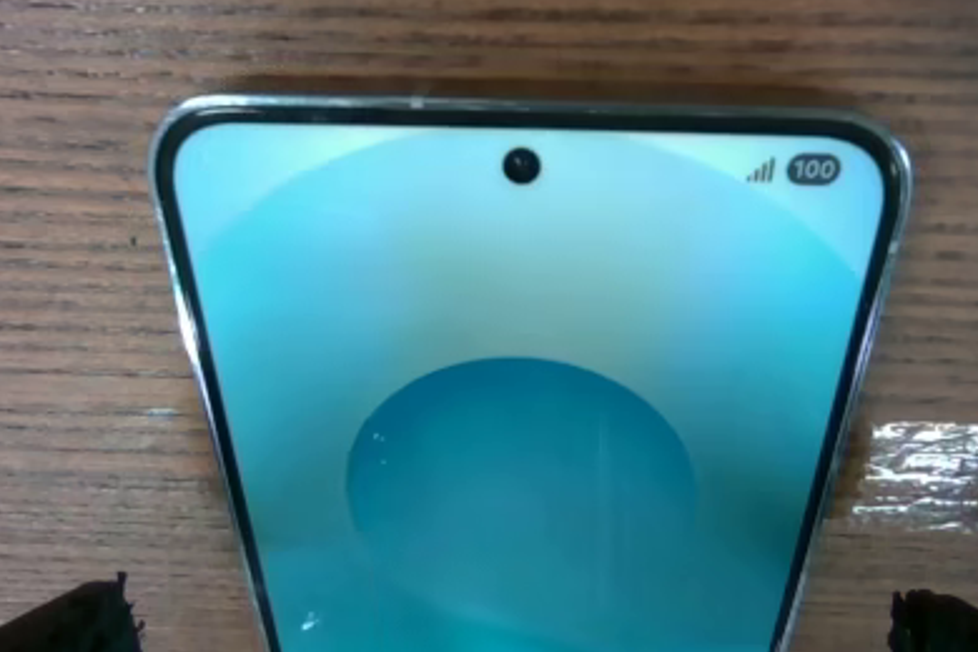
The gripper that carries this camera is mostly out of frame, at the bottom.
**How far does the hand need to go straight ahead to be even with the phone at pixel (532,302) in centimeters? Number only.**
0.6

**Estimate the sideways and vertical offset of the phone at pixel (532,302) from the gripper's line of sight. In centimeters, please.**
right by 0.1; up by 3.9

